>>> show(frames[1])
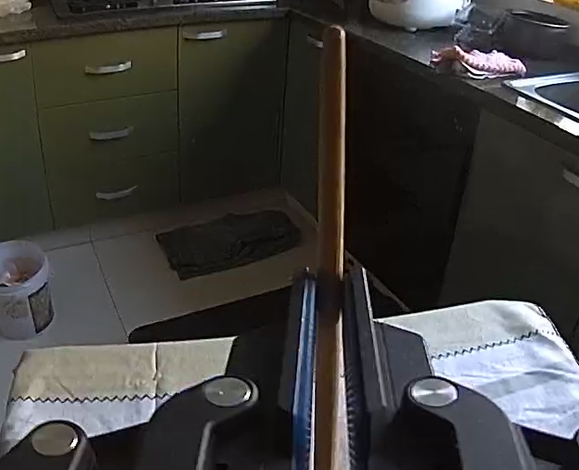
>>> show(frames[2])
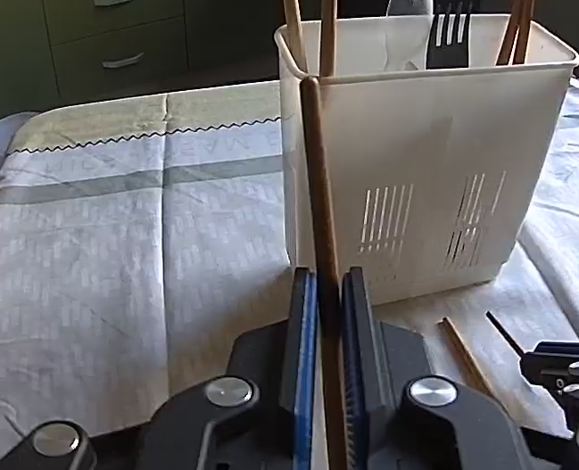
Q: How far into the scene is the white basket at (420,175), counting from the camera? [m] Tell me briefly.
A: 0.26 meters from the camera.
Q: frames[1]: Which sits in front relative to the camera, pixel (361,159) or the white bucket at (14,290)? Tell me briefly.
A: The white bucket at (14,290) is nearer the lens.
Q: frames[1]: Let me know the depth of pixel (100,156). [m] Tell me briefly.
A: About 1.72 meters from the camera.
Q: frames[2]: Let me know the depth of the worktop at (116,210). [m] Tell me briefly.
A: 0.39 meters or so.
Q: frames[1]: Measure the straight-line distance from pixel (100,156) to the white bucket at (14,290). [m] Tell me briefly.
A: It's about 0.55 meters.
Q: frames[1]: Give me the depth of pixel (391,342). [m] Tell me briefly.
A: About 0.10 meters from the camera.
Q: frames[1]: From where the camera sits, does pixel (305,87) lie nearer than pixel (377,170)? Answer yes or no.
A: No
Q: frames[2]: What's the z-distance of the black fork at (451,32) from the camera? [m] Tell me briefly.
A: Around 0.27 meters.
